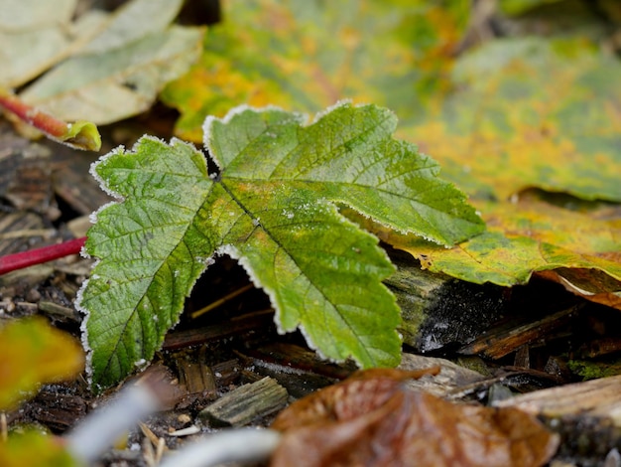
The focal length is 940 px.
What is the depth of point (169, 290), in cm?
19.3
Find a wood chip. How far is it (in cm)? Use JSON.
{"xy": [246, 403], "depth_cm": 19.4}
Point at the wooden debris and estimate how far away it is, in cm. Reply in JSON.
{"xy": [518, 335], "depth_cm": 21.6}
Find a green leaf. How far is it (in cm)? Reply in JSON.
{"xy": [263, 230], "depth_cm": 19.8}
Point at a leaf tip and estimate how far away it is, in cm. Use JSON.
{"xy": [82, 136], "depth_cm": 21.2}
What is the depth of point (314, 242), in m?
0.19
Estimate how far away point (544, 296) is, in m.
0.23
